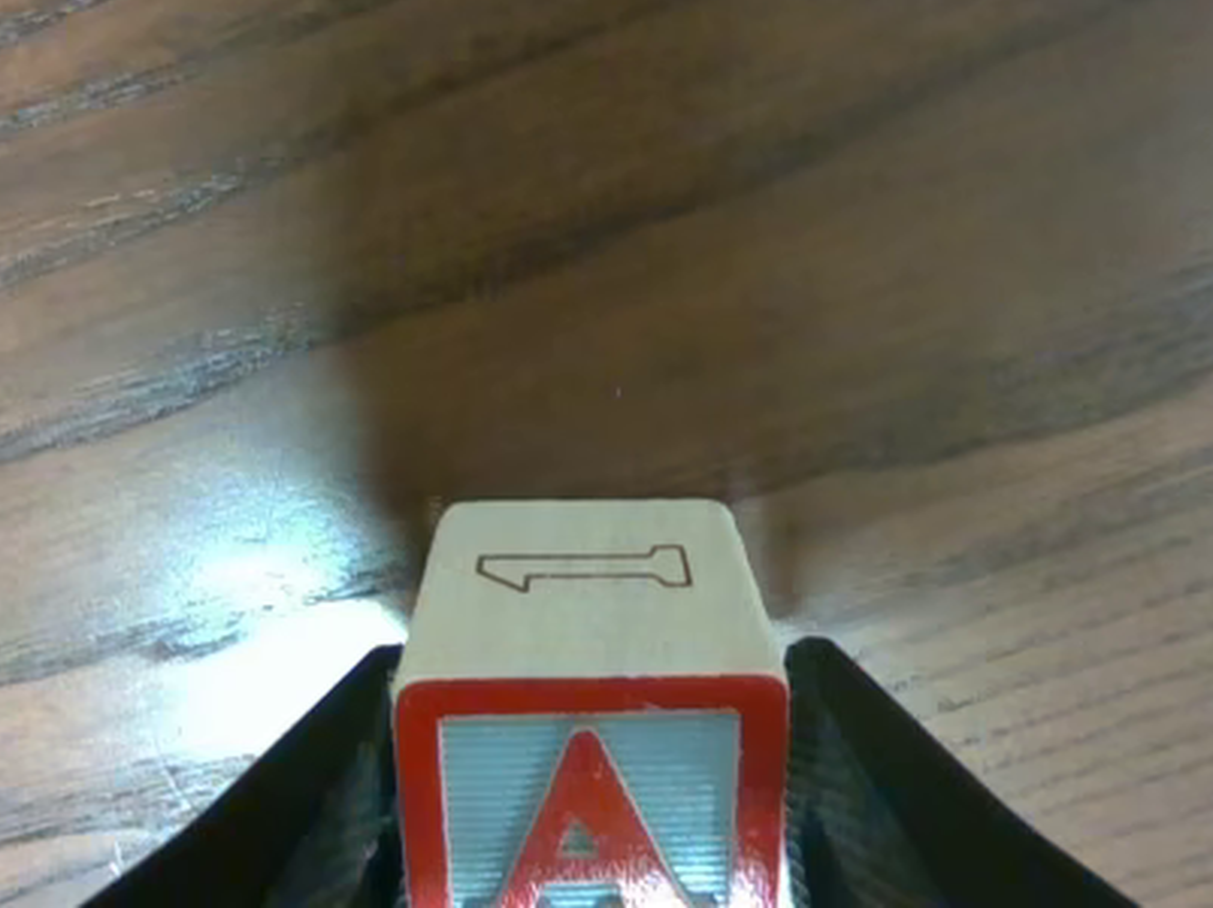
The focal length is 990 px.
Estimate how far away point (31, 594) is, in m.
0.10
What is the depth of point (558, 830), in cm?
7.7
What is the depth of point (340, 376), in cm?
9.8
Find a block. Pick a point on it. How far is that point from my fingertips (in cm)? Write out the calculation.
Where the fingertips would meet: at (587, 719), depth ≈ 9.5 cm
Block: at (588, 691), depth ≈ 7.5 cm
Forward = object depth − fingertip depth = 7.5 − 9.5 = -2.0 cm
Right of the fingertips ≈ 0.0 cm
Down from the fingertips ≈ -1.0 cm
Straight-line distance = √(forward² + right² + down²) = √((-2.0)² + 0.0² + (-1.0)²) = 2.2 cm
